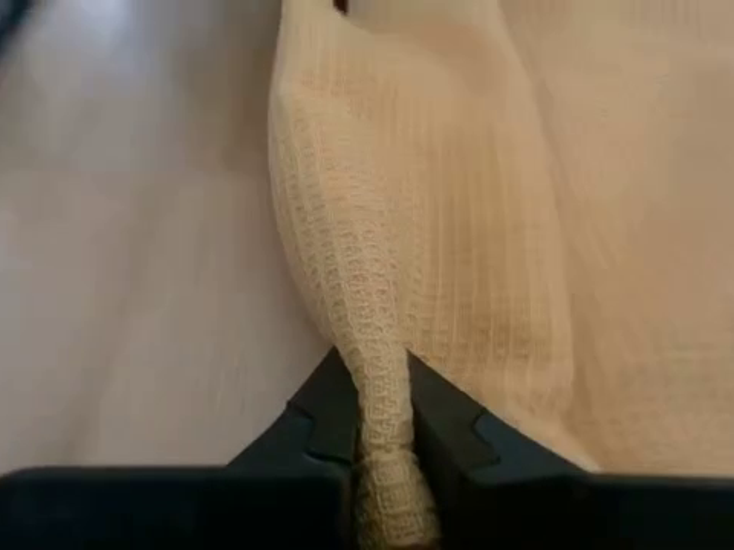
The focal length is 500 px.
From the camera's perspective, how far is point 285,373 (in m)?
0.120

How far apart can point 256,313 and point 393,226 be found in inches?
1.69

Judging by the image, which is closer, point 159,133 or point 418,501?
point 418,501

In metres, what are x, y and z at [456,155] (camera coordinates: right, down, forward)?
(0.027, -0.036, 0.152)

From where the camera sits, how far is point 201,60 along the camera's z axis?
19.9 cm

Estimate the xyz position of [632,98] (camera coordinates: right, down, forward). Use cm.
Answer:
(9.4, -6.3, 18.3)

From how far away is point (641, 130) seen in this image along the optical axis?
0.174 metres

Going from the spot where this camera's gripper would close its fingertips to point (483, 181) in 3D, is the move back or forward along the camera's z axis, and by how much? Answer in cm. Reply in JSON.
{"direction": "forward", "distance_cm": 3.7}

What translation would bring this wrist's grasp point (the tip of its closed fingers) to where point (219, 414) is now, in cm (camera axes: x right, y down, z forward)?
(-3.6, 1.4, 0.4)

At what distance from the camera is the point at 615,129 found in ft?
0.573

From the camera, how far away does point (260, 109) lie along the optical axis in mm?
181

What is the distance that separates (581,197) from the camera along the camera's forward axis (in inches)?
6.18

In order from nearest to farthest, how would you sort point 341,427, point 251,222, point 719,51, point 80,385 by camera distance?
1. point 341,427
2. point 80,385
3. point 251,222
4. point 719,51

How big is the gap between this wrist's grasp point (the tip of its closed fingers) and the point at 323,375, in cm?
2.5

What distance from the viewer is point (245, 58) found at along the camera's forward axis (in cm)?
20.0

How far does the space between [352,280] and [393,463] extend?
4.0 centimetres

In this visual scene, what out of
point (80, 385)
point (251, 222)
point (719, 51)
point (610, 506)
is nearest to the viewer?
point (610, 506)

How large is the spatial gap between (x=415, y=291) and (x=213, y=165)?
0.276 ft

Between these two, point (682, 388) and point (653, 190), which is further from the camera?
point (653, 190)

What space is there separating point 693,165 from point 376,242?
4.61 inches

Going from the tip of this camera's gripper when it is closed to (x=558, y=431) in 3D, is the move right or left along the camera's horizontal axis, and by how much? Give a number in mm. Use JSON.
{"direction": "right", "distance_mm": 42}

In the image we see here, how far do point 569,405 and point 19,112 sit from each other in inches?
8.39

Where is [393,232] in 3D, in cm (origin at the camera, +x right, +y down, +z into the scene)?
(0.7, -1.1, 12.8)

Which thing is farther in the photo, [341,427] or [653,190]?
[653,190]

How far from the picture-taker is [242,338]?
12.5 centimetres

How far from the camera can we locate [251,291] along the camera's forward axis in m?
0.134

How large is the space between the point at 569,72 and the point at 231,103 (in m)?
0.128
